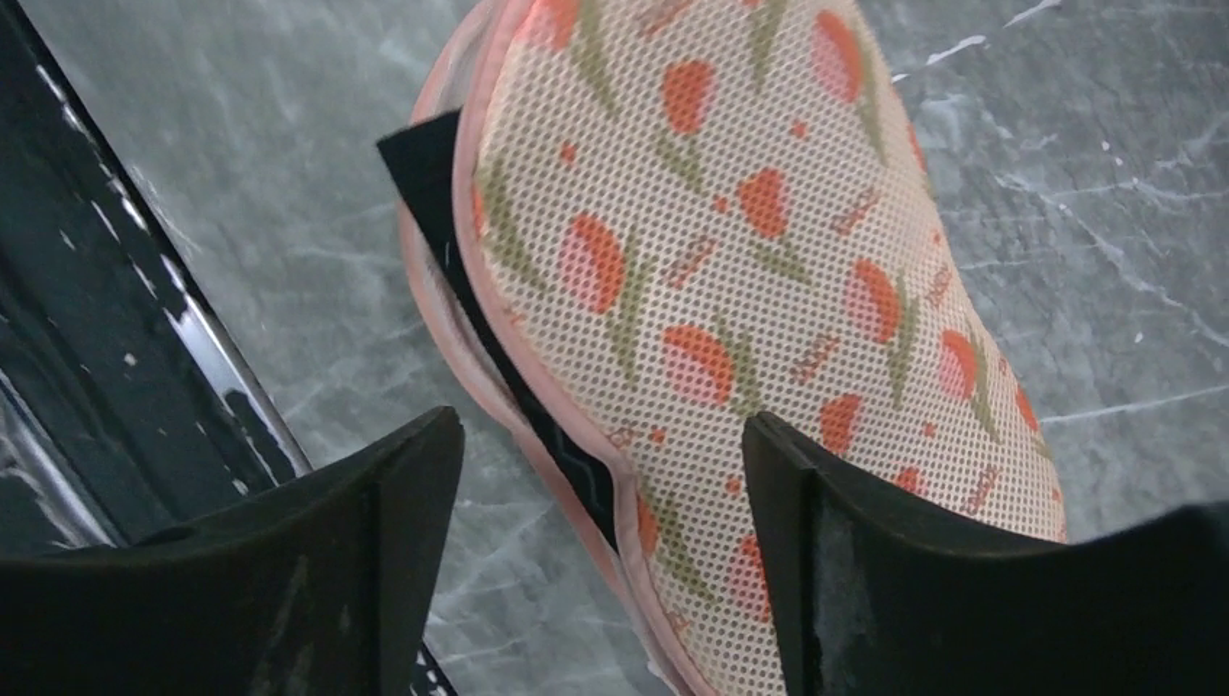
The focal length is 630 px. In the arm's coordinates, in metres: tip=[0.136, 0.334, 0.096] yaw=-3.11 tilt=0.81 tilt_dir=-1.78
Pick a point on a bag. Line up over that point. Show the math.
Bag: at (755, 247)
Spot straight below the gripper: (574, 393)
Offset right in the picture ~ 0.062 m
Offset up in the picture ~ 0.045 m
Picture right, in the arm's axes = (cos(yaw), sin(yaw)) = (cos(-3.11), sin(-3.11)) = (-1.000, -0.032)
Picture up, in the arm's axes = (-sin(yaw), cos(yaw)) = (0.032, -1.000)
Move = offset right * picture right + offset up * picture up = 0.062 * (-1.000, -0.032) + 0.045 * (0.032, -1.000) = (-0.061, -0.047) m
New position = tip + move = (0.136, 0.334) + (-0.061, -0.047) = (0.075, 0.287) m
Length of the move = sqrt((-0.061)**2 + (-0.047)**2) = 0.077 m
Already lined up (within 0.02 m)? 0.077 >= 0.02, so no
